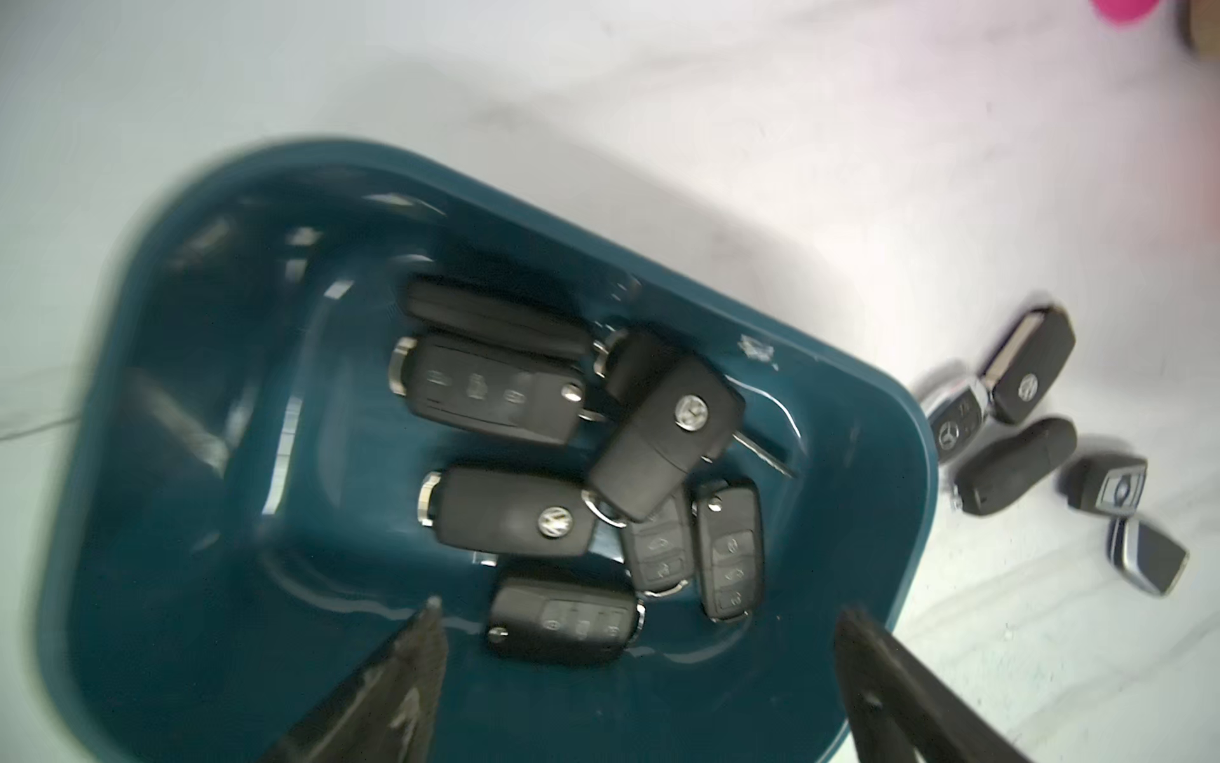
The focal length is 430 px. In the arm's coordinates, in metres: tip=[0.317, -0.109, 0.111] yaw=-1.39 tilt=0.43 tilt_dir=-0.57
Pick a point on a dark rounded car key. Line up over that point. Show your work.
Dark rounded car key: at (561, 621)
Where the gripper would land: (574, 492)
Gap right in the picture: about -0.006 m
Gap up in the picture: about -0.053 m
Picture right, in the arm's axes = (cos(yaw), sin(yaw)) = (cos(-1.39), sin(-1.39)) = (0.180, -0.984)
Picture up, in the arm's axes = (-sin(yaw), cos(yaw)) = (0.984, 0.180)
Move = gap right * picture right + gap up * picture up = -0.006 * (0.180, -0.984) + (-0.053) * (0.984, 0.180) = (-0.053, -0.004) m
Goal = tip + move = (0.317, -0.109) + (-0.053, -0.004) = (0.264, -0.113) m
Distance to move = sqrt((-0.053)^2 + (-0.004)^2) = 0.053 m
Lined up to begin with (within 0.02 m)? 0.053 >= 0.02, so no
